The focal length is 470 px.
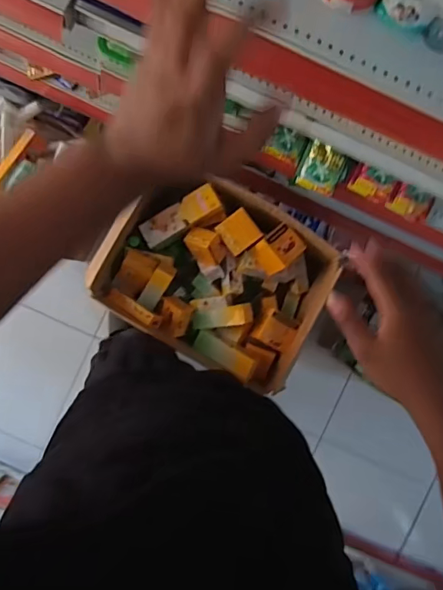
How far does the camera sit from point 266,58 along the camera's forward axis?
1.574 ft

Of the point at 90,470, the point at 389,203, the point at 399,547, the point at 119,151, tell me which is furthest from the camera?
the point at 399,547

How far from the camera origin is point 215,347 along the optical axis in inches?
36.92

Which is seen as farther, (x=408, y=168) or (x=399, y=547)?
(x=399, y=547)

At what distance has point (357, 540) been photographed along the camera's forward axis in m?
1.480

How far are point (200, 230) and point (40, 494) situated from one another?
59.6 centimetres

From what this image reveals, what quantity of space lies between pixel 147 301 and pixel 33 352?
0.630 metres

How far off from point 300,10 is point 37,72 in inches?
31.03

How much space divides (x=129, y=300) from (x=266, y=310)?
0.917ft

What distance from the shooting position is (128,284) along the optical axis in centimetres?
97.4

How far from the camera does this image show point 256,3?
1.544ft

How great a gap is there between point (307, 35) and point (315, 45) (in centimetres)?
1.2

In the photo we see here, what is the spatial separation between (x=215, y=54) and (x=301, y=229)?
0.675 m

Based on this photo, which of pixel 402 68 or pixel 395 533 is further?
pixel 395 533

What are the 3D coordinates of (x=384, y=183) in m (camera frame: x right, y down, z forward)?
(0.279, -0.191, 0.804)

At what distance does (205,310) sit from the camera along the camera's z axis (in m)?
0.962

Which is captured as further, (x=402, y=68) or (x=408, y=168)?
(x=408, y=168)

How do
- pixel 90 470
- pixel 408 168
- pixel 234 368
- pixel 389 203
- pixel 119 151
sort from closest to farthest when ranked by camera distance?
pixel 119 151 → pixel 90 470 → pixel 408 168 → pixel 389 203 → pixel 234 368

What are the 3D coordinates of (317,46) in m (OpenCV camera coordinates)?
(0.097, -0.252, 0.476)

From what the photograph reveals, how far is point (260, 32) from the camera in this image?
1.549ft

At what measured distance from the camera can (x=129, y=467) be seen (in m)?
0.472

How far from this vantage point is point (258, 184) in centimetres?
105.1

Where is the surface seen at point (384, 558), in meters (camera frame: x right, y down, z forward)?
(0.501, 0.808, 1.439)
